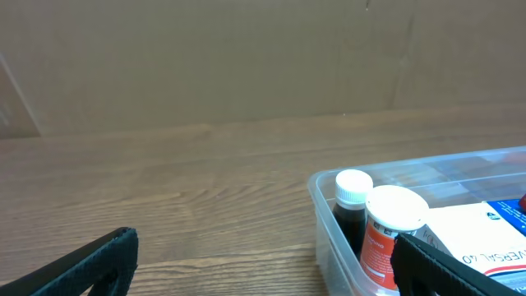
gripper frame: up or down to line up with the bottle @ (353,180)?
Down
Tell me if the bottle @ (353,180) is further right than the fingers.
Yes
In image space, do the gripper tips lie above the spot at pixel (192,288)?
Yes
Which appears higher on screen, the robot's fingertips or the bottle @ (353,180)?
The bottle @ (353,180)
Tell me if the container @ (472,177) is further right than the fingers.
Yes
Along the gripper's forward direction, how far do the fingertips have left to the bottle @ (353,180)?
113 mm
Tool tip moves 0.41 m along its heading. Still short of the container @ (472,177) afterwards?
No
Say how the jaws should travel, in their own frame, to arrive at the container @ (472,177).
Right 225 mm, down 81 mm, forward 172 mm
